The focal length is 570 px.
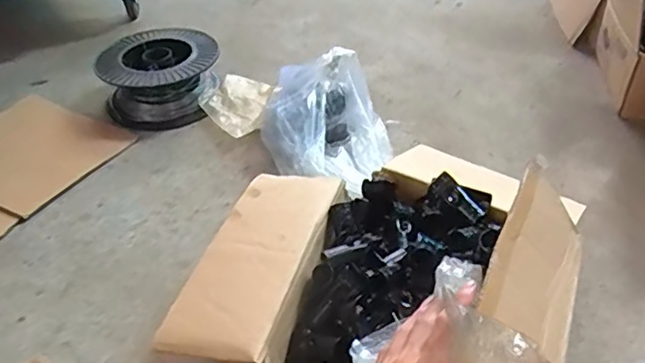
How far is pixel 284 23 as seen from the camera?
1473 millimetres

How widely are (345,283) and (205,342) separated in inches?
6.59

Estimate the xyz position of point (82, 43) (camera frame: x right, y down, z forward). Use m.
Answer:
(-0.588, -0.337, 1.416)

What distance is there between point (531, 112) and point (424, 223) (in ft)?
1.679

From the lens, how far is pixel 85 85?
4.319ft

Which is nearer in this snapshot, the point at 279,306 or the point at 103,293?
the point at 279,306

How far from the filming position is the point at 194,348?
61.2cm

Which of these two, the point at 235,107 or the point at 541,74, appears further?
the point at 541,74

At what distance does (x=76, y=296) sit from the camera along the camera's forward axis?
84.1cm

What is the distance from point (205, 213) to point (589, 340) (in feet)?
1.984

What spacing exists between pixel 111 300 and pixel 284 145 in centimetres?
36.5

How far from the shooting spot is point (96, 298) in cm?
83.8

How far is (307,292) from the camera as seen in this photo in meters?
0.677

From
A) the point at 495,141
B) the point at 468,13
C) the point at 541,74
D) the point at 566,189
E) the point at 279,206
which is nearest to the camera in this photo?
the point at 279,206

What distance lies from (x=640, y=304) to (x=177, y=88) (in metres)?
0.872

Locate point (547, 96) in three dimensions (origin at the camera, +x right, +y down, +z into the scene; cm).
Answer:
(46.7, -17.6, 117.2)

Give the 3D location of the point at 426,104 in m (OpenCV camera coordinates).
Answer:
(0.209, -0.154, 1.143)

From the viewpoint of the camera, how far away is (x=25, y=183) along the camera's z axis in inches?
41.77

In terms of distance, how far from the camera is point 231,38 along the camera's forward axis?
1446mm

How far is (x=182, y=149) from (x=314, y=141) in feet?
0.966

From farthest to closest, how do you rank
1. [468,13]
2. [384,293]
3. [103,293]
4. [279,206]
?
[468,13] → [103,293] → [279,206] → [384,293]

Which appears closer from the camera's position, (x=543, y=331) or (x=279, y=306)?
(x=543, y=331)

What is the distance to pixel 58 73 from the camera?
1354 millimetres
